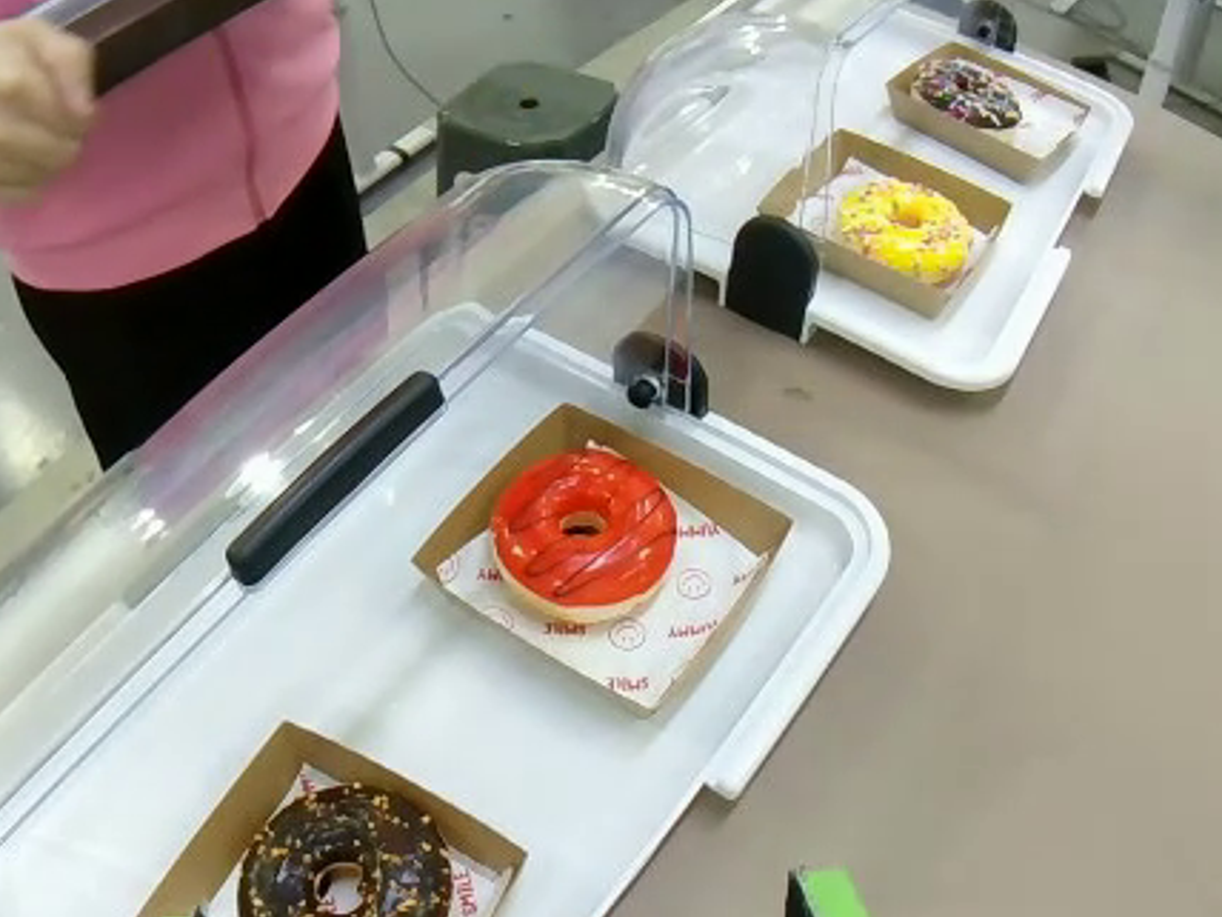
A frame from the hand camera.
In this photo, the way the red-glazed donut near column 581, row 527 must go, left or right, to reach the yellow donut near column 906, row 227 is right.
Vertical direction in the photo, the yellow donut near column 906, row 227 to the red-glazed donut near column 581, row 527: down.
